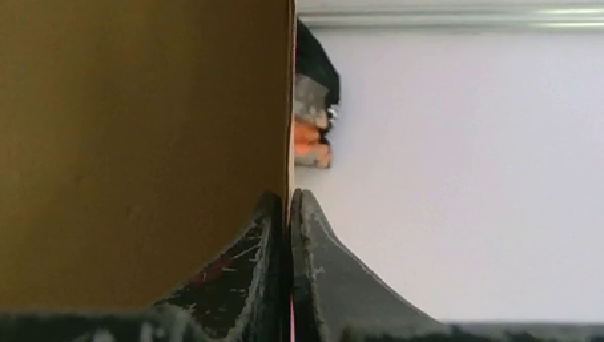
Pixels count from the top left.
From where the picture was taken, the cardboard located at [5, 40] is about 17.6cm away.
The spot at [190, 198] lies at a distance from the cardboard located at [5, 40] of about 7.7cm.
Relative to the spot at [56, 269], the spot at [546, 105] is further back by 62.8cm.
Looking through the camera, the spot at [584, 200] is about 73.6cm away.
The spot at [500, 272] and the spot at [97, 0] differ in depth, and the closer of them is the spot at [97, 0].
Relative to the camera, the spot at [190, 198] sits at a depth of 17.3cm.
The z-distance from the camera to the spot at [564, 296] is 68.5cm.
